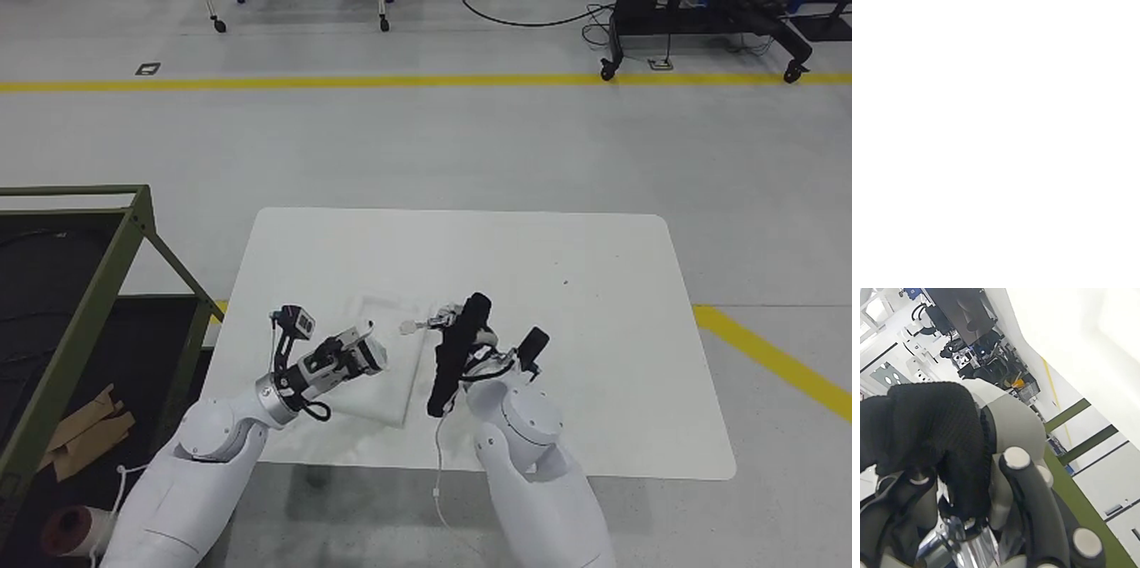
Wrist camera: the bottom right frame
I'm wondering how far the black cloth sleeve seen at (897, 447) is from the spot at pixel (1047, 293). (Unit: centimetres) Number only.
40.5
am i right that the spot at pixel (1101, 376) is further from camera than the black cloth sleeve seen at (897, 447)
Yes
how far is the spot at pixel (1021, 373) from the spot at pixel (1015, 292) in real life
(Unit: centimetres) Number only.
394.6
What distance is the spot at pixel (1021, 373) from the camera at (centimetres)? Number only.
439.4
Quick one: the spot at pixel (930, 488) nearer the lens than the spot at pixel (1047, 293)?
Yes
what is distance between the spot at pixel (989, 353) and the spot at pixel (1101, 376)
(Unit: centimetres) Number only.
386.6
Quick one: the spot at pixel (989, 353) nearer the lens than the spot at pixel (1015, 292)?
No
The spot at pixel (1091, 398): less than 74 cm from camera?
Yes
